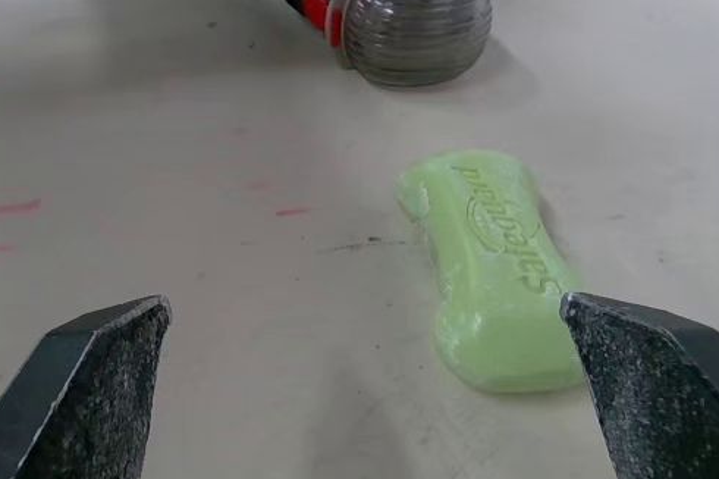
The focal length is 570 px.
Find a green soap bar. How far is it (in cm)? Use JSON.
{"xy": [502, 335], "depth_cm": 15.3}
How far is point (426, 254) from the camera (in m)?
0.20
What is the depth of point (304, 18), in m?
0.32
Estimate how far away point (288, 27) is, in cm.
30.9
